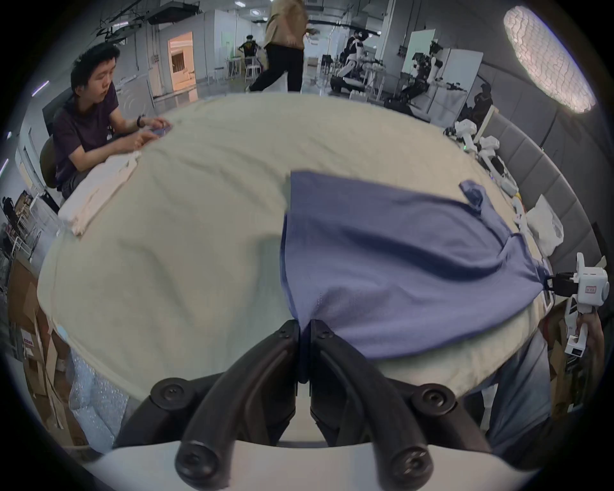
### Compute the depth of the shirt located at column 399, row 262 in camera coordinates.
around 214 mm

### Nearer to camera: the spot at pixel column 330, row 321, or the spot at pixel column 277, row 179?
the spot at pixel column 330, row 321

### What's the distance from my viewpoint to the spot at pixel column 167, row 144?
around 354 mm

### Let me know the depth of the spot at pixel column 238, row 338.
around 154 mm

### Tell me the distance between the camera and the spot at pixel column 261, row 261.
around 202 mm

